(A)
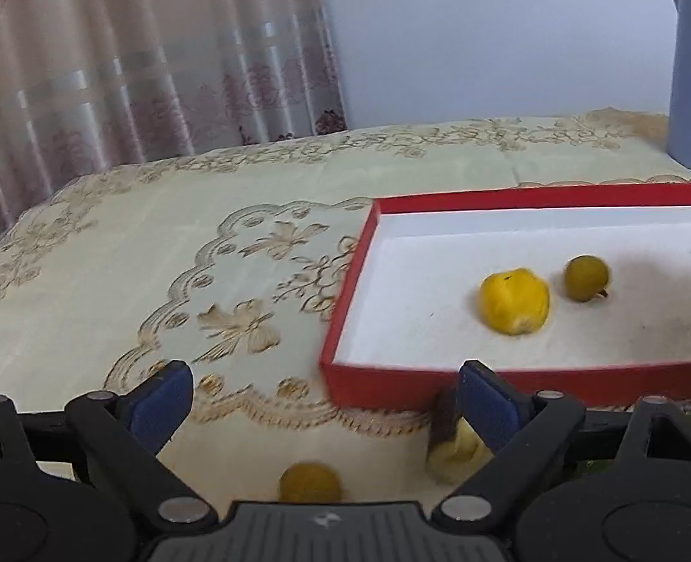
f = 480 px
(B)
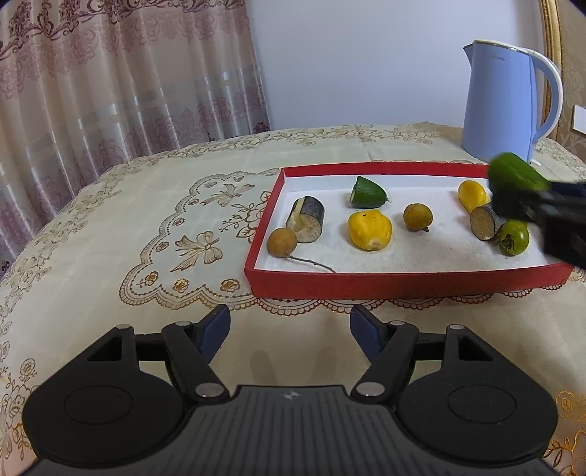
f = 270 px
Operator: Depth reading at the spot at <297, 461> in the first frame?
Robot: about 22.6 centimetres
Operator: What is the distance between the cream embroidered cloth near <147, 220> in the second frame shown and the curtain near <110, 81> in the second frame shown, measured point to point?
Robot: about 67.4 centimetres
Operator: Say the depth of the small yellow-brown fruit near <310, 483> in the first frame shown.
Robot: about 19.2 centimetres
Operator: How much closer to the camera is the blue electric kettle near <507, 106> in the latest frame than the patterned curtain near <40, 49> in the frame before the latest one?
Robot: 40.4 centimetres
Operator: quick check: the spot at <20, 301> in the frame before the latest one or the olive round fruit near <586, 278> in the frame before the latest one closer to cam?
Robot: the olive round fruit near <586, 278> in the frame before the latest one
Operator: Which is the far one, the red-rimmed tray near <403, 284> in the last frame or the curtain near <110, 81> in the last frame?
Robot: the curtain
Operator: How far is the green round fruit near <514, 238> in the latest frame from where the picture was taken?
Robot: about 20.0 centimetres
